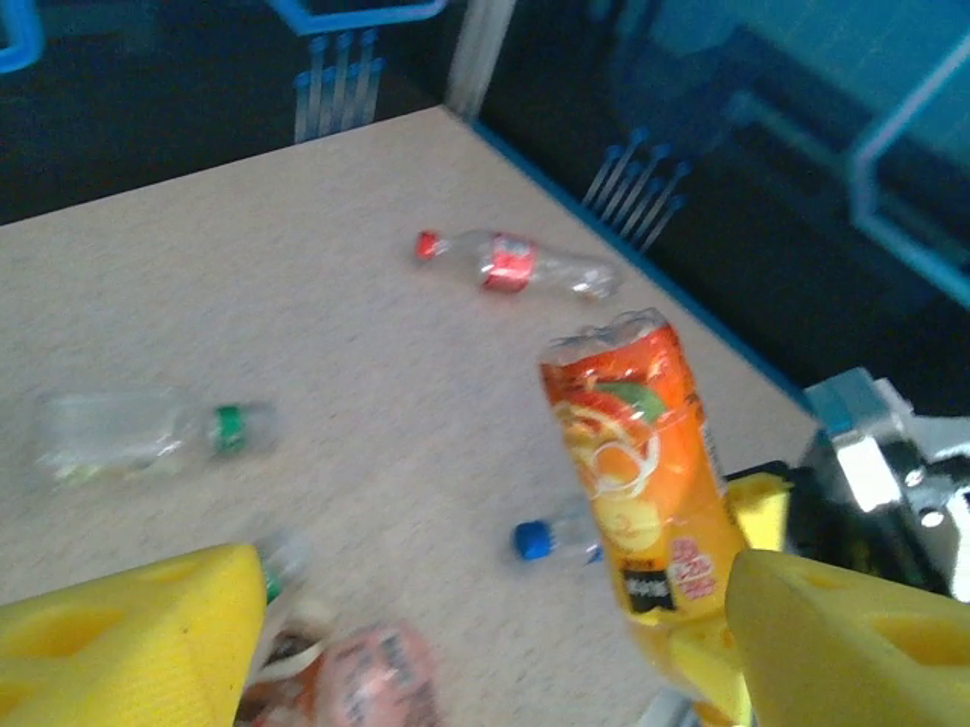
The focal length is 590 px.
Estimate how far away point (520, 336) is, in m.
0.66
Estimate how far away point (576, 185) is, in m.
0.86
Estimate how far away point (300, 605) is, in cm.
40.9
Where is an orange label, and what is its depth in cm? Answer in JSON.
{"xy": [625, 402], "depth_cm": 23.4}
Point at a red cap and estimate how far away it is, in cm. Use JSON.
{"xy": [426, 249], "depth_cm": 65.5}
